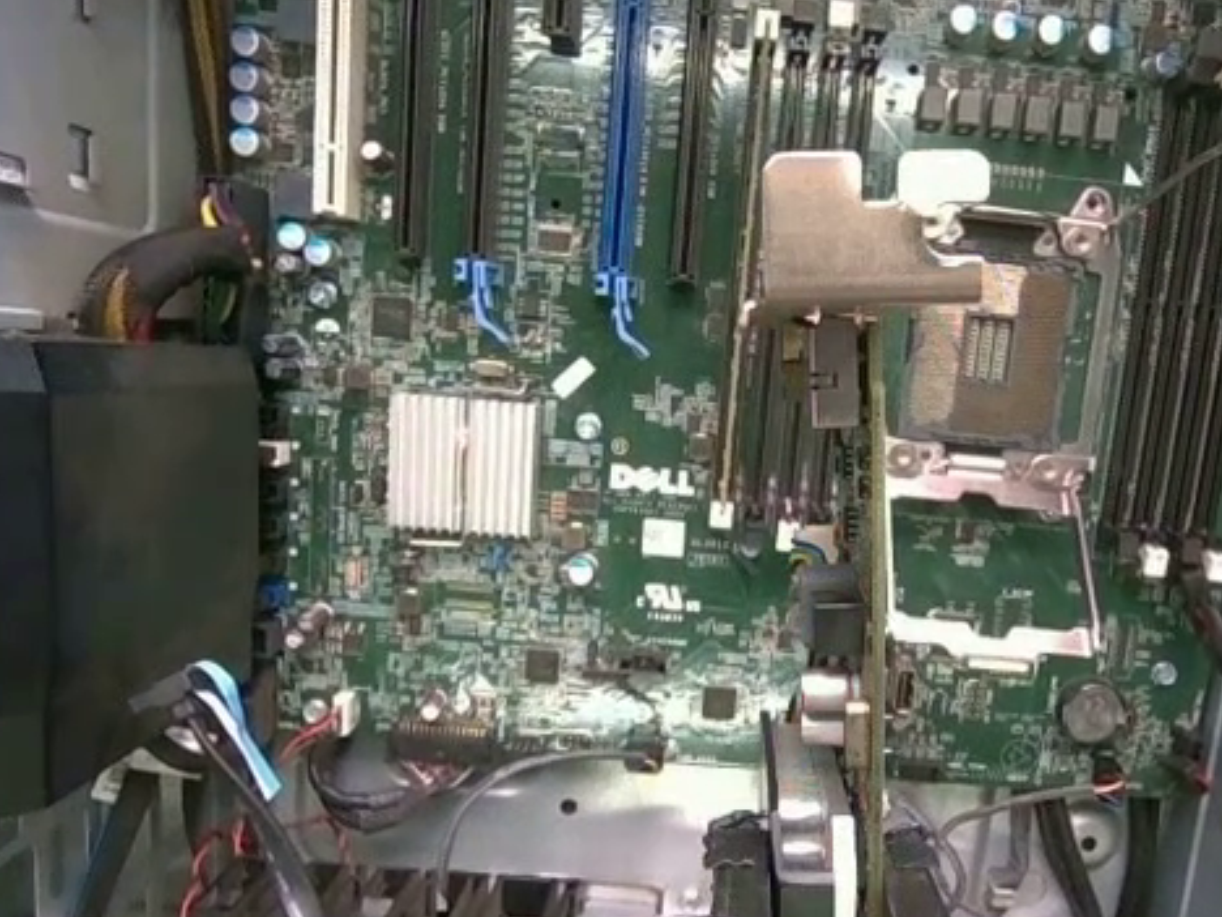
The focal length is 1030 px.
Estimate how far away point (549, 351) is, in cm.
31.5
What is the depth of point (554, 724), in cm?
33.7
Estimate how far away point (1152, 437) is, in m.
0.323
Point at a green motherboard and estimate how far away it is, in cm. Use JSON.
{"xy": [513, 134], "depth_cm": 30.3}
